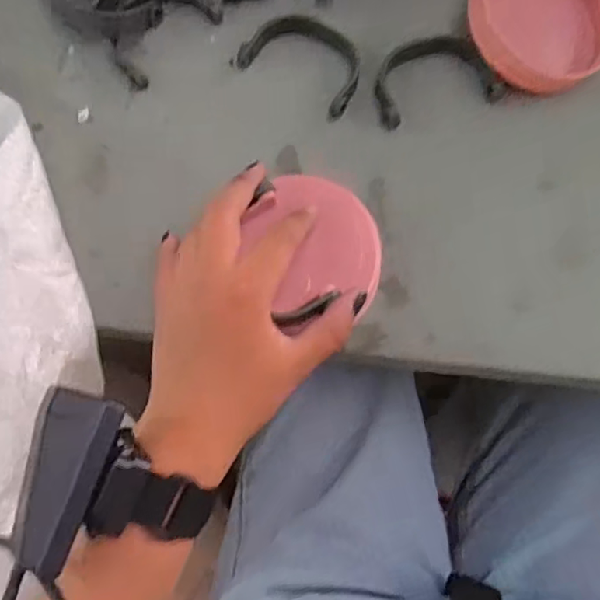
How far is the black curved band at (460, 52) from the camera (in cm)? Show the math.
Endpoints: (380, 119), (506, 85)
Real size ~ 8.3 cm
Size in pixels = sqrt((506 - 380)**2 + (119 - 85)**2) = 131 px
Focal length ~ 560 px
Distance = focal length * real size / size in pixels = 560 * 8.3 / 131 = 35.5 cm
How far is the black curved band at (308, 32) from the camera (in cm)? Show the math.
Endpoints: (242, 43), (348, 103)
Real size ~ 7.9 cm
Size in pixels = sqrt((348 - 242)**2 + (103 - 43)**2) = 122 px
Distance = focal length * real size / size in pixels = 560 * 7.9 / 122 = 36.3 cm
